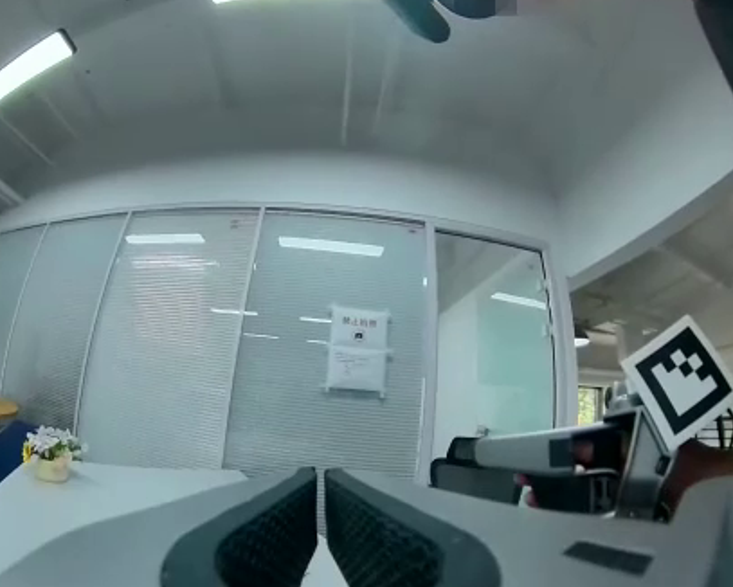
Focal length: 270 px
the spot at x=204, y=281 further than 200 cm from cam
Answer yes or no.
no
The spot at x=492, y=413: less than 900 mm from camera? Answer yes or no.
no
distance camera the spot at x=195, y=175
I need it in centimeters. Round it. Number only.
194
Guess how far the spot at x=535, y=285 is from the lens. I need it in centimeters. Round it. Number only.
200
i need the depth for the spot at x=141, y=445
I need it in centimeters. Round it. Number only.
118
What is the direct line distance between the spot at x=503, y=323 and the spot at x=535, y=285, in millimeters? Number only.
461
